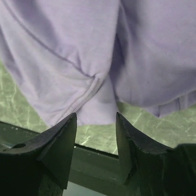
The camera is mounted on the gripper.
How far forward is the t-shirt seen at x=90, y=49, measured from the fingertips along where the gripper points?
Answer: It's 1.5 in.
